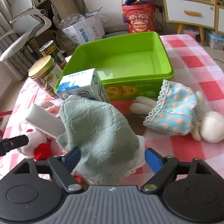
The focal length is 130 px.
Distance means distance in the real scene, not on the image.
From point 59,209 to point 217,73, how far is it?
38.9 centimetres

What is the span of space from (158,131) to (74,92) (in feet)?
0.511

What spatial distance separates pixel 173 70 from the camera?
0.651ft

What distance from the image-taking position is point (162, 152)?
0.630 ft

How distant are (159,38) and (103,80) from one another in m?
0.190

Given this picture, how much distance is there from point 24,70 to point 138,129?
1.694 metres

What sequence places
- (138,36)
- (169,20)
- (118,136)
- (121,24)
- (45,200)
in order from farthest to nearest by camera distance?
(121,24)
(169,20)
(138,36)
(118,136)
(45,200)

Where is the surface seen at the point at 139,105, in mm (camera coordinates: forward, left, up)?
(228, -50, 12)

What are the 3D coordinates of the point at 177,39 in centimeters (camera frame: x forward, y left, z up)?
(36.3, -23.4, 26.4)

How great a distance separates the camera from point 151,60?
0.322m

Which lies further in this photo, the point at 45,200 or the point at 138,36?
the point at 138,36

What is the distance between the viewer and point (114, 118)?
0.499 ft

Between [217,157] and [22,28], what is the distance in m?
1.632

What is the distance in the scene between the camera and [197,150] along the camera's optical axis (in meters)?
0.173

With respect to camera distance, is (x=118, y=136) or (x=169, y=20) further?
(x=169, y=20)

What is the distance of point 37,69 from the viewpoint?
0.284 metres

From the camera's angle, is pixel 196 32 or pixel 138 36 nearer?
pixel 138 36

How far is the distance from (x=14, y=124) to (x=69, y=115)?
14.96 inches

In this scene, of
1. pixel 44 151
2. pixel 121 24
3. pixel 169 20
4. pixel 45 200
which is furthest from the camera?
pixel 121 24

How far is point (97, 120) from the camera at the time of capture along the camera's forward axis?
15.9cm

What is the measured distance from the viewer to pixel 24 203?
34mm

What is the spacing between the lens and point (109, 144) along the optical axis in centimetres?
14.2

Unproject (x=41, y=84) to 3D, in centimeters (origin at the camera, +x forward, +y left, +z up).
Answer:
(31.3, 19.4, 7.9)
